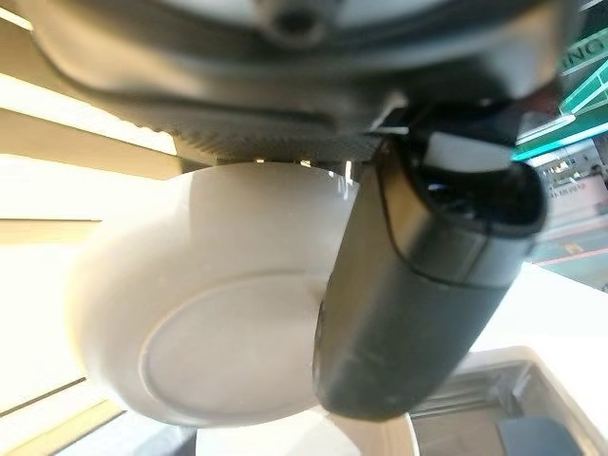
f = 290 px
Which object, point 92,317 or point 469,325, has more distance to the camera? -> Point 92,317.
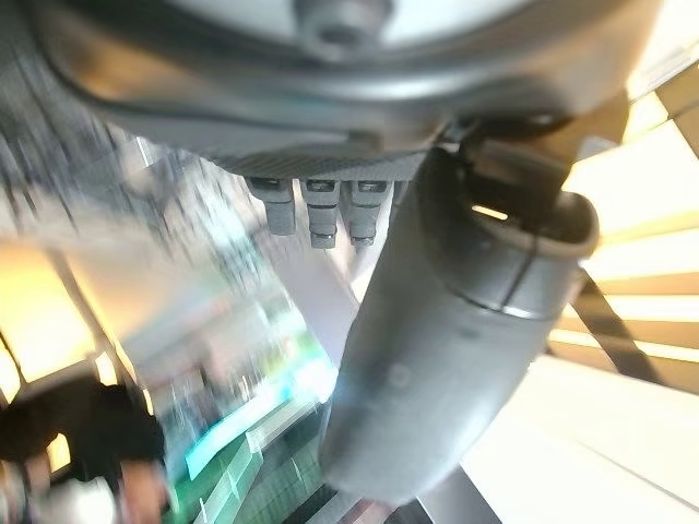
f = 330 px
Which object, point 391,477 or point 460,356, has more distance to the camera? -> Point 391,477.
